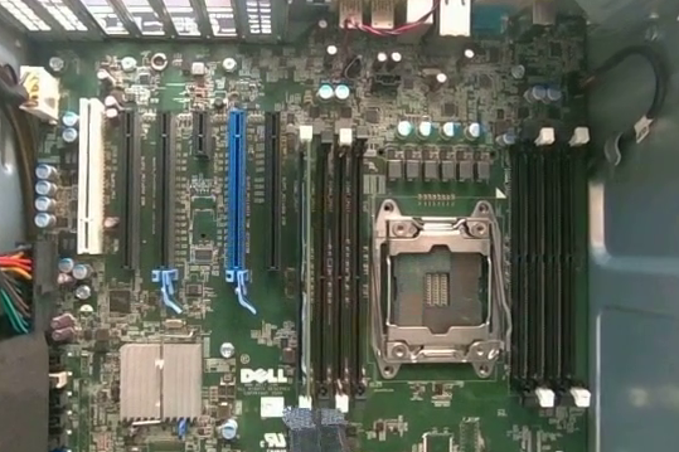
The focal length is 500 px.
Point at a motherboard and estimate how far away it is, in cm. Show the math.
Position in the image: (334, 220)
Endpoints: (59, 268), (578, 261)
Apparent size = sqrt((578 - 59)^2 + (268 - 261)^2) = 519 px
Real size: about 30.2 cm
Depth = focal length * real size / apparent size = 500 * 30.2 / 519 = 29.1 cm
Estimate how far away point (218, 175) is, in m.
0.291
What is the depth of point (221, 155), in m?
0.292
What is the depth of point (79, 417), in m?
0.285
